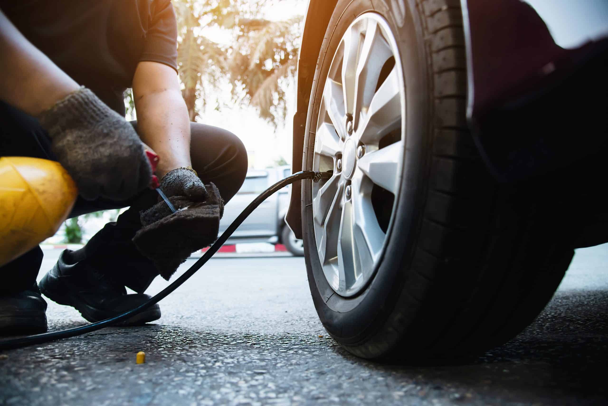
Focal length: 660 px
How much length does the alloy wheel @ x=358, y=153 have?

Estimated 18.7 inches.

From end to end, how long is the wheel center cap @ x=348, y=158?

around 2.6 inches

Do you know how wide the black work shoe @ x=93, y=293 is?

3.9 inches or so.

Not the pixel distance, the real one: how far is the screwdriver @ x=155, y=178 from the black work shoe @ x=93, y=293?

Around 16.9 inches, point to point.

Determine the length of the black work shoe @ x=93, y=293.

Maybe 10.1 inches.

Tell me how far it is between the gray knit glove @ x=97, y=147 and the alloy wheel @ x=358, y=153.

Around 16.4 inches, point to point.

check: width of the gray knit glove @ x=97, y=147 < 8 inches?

yes

